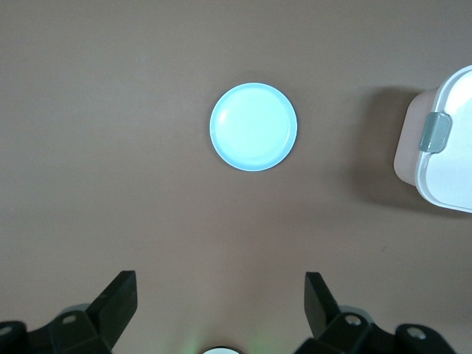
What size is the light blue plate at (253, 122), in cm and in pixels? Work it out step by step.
Physical size ~ 18.5 cm
Edge pixels: (253, 82), (253, 170)
Size in pixels = 170 - 82 = 88 px
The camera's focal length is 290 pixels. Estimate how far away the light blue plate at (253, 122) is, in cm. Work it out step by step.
Distance from the camera = focal length * physical size / size in pixels = 290 * 18.5 / 88 = 61.0 cm
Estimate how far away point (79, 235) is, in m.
0.68
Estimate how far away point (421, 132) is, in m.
0.51
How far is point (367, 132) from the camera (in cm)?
62.0
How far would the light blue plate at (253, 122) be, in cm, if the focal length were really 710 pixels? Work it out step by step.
Distance from the camera = focal length * physical size / size in pixels = 710 * 18.5 / 88 = 149.3 cm
